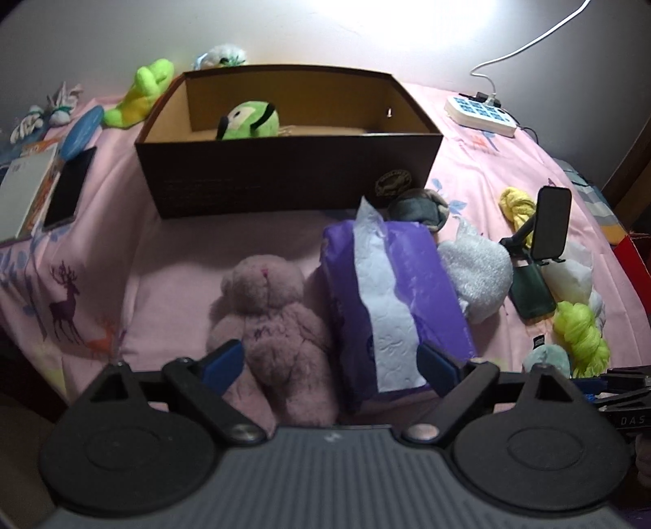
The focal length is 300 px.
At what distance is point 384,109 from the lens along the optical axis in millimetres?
443

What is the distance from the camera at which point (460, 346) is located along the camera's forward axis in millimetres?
208

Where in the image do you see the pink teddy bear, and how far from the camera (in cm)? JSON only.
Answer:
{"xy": [275, 326], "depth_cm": 22.6}

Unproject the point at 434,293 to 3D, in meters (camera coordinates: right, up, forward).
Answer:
(0.078, -0.018, 0.231)

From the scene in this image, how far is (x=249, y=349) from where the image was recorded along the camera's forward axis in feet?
0.705

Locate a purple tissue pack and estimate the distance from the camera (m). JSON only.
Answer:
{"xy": [391, 301], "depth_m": 0.211}

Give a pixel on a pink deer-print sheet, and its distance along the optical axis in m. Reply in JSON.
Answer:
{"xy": [81, 261], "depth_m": 0.289}

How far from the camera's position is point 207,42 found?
48.5cm

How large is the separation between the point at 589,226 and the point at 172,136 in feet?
2.357

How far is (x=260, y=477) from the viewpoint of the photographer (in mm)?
45

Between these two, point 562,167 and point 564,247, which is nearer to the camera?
point 564,247

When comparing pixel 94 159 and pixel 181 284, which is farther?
pixel 94 159

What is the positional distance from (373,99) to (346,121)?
0.201 ft

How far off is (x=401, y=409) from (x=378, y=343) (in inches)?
3.66

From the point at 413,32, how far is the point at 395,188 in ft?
1.726

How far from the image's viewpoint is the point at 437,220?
1.042 ft

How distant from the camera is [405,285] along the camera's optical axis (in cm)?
22.4

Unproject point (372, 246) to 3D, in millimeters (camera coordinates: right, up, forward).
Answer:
(29, 19, 242)

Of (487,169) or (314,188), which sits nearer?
(314,188)

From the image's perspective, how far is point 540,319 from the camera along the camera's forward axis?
1.022 feet
